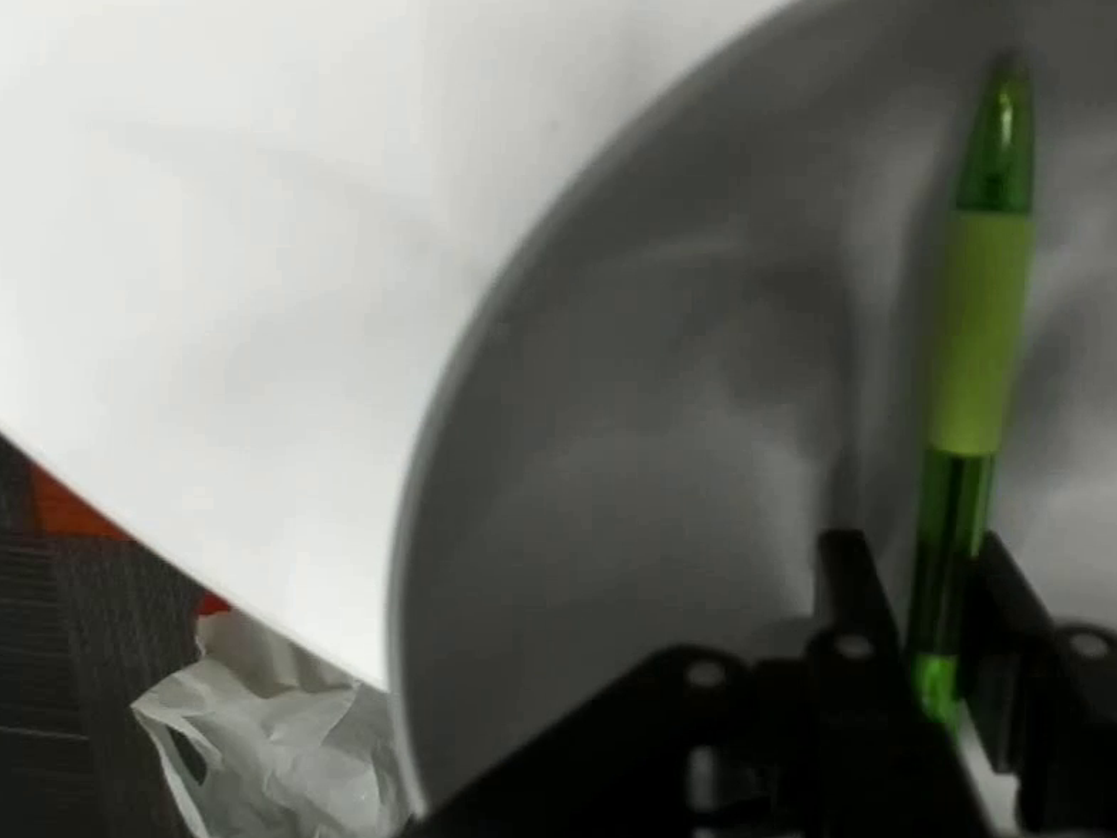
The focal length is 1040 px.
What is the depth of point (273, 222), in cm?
16.3
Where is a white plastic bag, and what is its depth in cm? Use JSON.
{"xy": [285, 787], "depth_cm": 82.3}
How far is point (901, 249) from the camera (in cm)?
14.4
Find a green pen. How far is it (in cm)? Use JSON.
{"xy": [993, 225], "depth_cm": 13.5}
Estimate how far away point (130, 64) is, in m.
0.155
